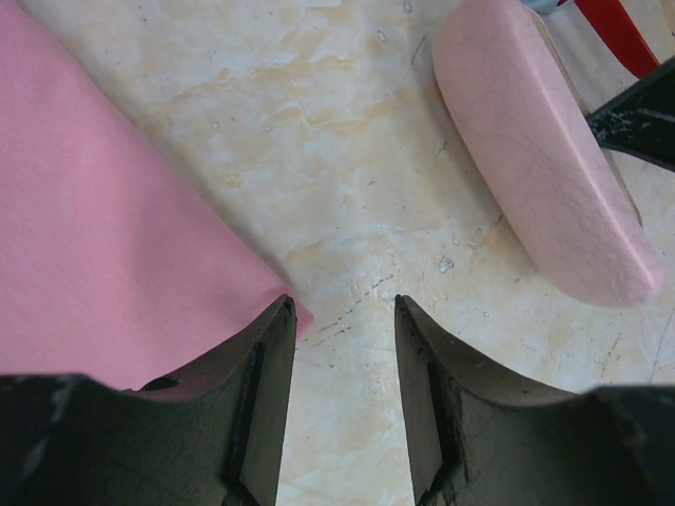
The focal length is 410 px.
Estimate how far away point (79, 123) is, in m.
0.159
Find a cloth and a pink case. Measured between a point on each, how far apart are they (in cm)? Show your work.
Cloth: pixel (128, 279), depth ≈ 16.2 cm
Pink case: pixel (538, 155), depth ≈ 17.8 cm
Difference across the image ≈ 17.8 cm
Depth difference = 17.8 - 16.2 = 1.6 cm
Straight-line distance = √(difference across the image² + depth difference²) = √(17.8² + 1.6²) = 17.9 cm
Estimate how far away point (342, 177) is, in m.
0.215
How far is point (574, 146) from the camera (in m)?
0.164
